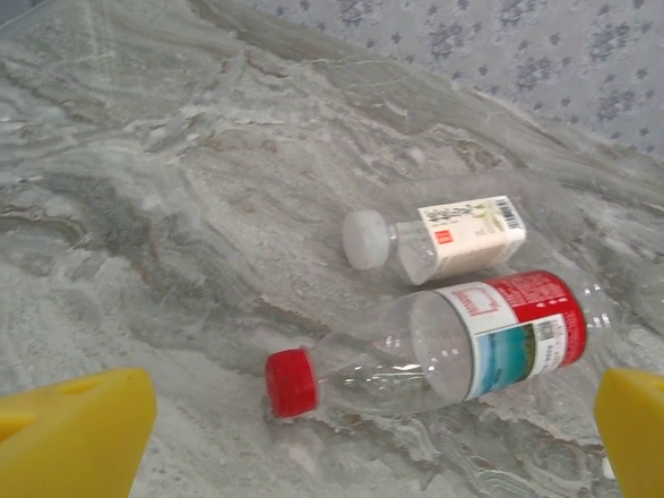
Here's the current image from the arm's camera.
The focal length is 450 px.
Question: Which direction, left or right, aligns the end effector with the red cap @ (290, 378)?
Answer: Left

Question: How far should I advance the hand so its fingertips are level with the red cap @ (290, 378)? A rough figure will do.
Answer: About 9 cm

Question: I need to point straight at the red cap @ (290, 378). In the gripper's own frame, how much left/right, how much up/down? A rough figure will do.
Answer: Left by 4 cm, down by 9 cm

